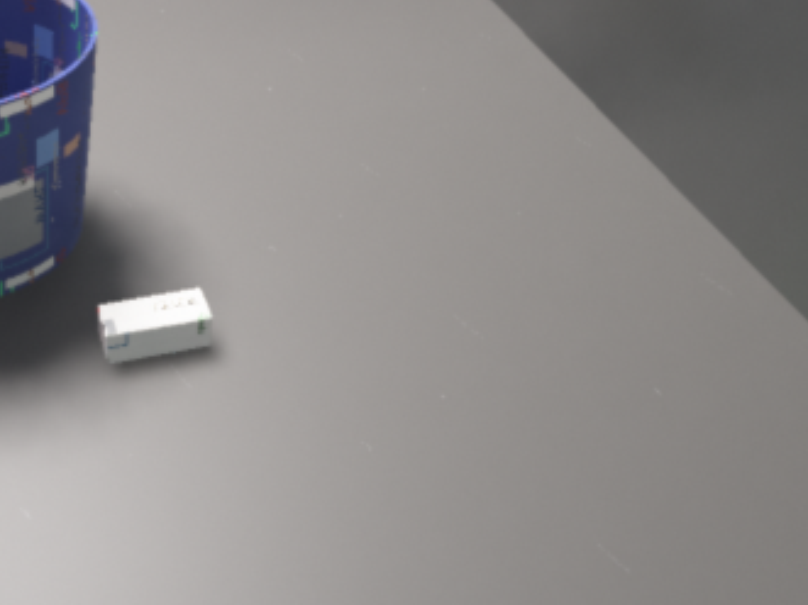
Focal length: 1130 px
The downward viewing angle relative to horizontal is 39 degrees.
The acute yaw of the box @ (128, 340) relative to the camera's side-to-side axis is 23 degrees.
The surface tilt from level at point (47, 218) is 83 degrees.
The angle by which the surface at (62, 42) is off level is 83 degrees.
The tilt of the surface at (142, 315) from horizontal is 2 degrees.
